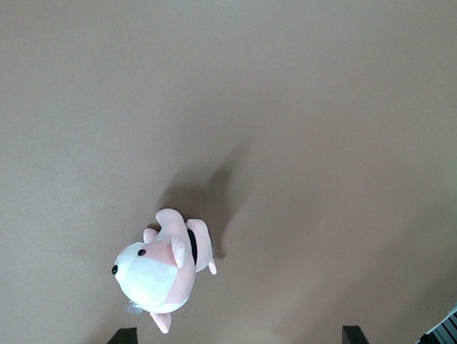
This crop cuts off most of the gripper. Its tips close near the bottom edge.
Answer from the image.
**Question:** How far from the tips of my gripper is the pink toy? [meters] Tell me briefly.
**Answer:** Close to 0.327 meters.

